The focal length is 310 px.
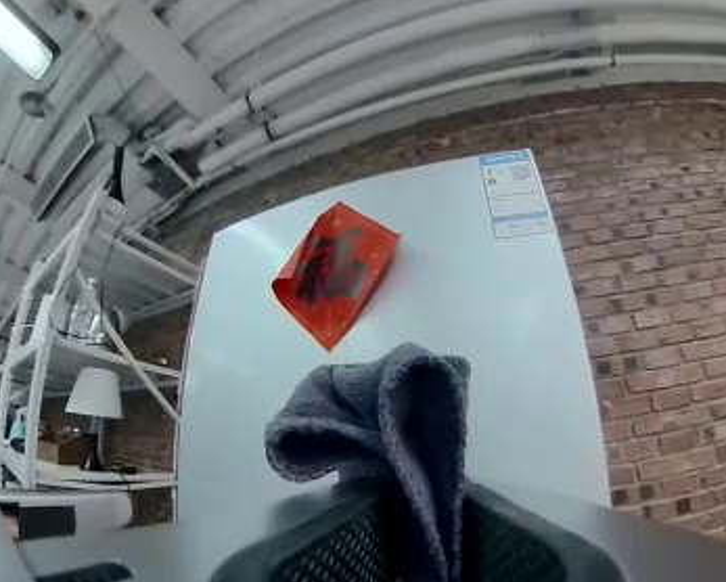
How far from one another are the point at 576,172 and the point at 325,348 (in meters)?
1.115

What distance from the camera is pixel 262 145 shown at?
4.921 feet

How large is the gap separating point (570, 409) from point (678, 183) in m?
1.161

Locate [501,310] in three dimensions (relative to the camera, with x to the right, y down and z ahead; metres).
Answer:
(0.134, 0.018, 0.289)

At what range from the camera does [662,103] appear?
2.924ft

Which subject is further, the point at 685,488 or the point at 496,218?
the point at 685,488

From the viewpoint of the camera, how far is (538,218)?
314mm

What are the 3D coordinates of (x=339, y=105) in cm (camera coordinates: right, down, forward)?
(-12.1, -80.2, 130.6)

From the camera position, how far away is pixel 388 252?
0.354 m

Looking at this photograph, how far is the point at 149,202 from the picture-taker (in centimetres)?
189.4

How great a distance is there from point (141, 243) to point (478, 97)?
5.192 feet

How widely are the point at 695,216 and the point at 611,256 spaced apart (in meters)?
0.368

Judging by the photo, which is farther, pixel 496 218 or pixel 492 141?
pixel 492 141

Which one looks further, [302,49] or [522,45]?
[302,49]

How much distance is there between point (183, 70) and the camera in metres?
1.389

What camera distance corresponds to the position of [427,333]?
310 mm

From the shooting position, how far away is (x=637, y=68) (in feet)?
3.108

